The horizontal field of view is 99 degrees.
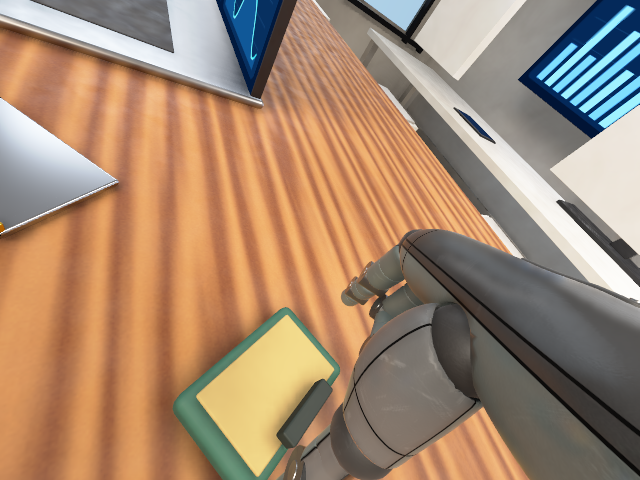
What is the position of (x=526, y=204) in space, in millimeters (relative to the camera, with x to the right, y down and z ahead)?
(1125, -193, 1487)

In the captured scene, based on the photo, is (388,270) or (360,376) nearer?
(360,376)

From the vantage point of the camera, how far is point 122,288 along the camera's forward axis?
24.7 centimetres

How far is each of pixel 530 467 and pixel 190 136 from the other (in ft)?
1.550

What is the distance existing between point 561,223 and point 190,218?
1921mm

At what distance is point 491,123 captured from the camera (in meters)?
3.154

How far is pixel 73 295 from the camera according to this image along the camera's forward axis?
0.226m

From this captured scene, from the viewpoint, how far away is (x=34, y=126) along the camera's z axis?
11.34 inches

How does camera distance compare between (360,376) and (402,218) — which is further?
(402,218)

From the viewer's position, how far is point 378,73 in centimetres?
376.0

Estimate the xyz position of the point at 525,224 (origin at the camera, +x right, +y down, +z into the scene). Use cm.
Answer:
(216.2, -16.3, 287.0)

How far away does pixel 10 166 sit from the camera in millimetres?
253

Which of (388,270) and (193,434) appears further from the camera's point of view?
(193,434)

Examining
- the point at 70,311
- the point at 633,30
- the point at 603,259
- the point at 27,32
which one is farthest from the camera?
the point at 633,30

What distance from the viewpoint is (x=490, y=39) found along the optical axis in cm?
160.6

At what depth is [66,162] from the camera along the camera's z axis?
0.926ft

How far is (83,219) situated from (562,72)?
119.90 inches

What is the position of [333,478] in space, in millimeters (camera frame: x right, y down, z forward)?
(5, 94, 107)

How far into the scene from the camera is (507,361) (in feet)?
0.198

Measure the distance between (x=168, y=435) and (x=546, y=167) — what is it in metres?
3.585

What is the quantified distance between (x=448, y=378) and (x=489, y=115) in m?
3.943

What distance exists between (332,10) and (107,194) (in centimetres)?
363.8

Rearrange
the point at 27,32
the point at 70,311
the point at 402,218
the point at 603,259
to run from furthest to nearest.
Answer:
the point at 603,259 → the point at 402,218 → the point at 27,32 → the point at 70,311
